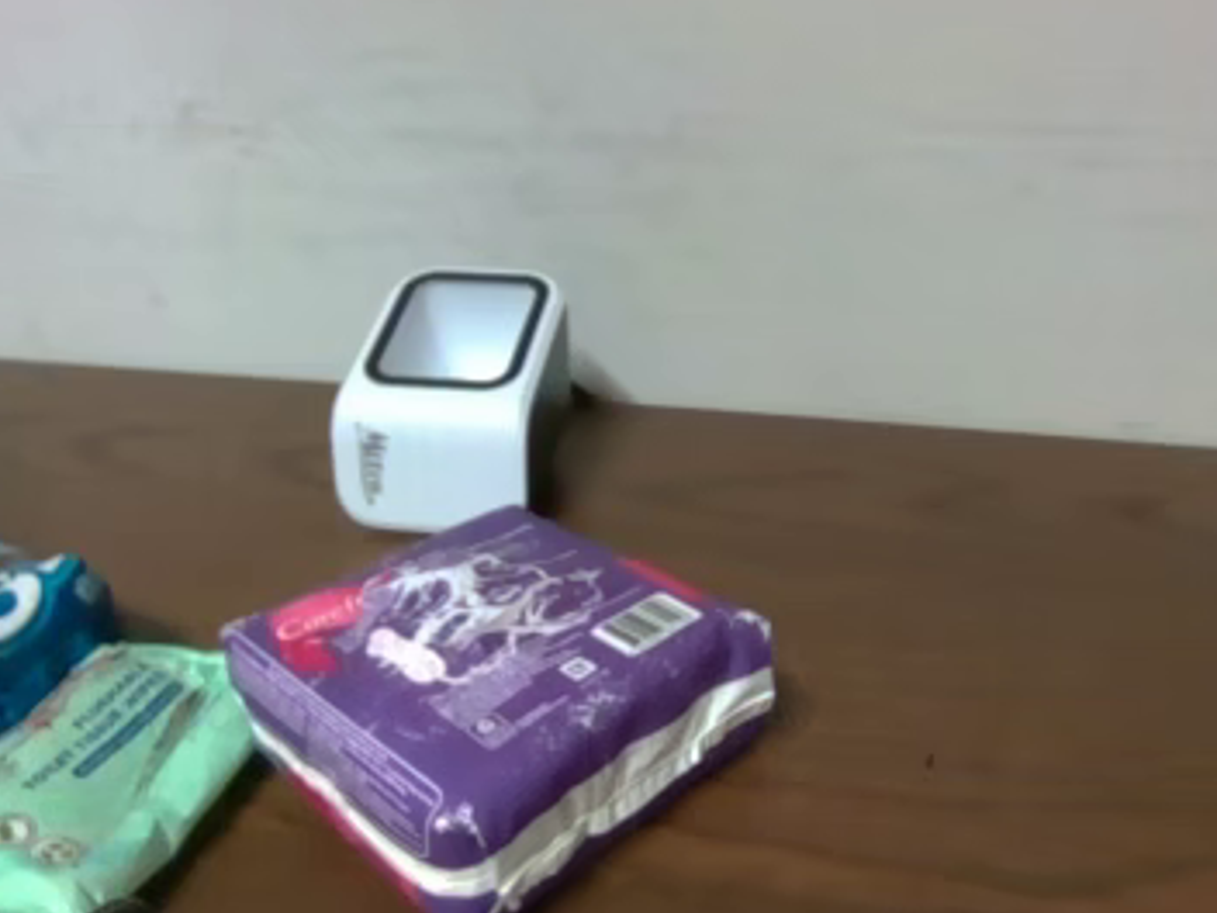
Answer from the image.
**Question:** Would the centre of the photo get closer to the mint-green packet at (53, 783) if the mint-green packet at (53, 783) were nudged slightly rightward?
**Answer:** yes

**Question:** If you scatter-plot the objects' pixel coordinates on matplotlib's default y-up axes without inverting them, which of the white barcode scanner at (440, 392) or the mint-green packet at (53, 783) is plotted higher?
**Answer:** the mint-green packet

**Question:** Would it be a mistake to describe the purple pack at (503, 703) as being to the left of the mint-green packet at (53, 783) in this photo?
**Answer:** yes

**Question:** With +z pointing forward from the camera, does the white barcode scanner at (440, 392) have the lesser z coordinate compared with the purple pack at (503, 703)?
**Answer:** no

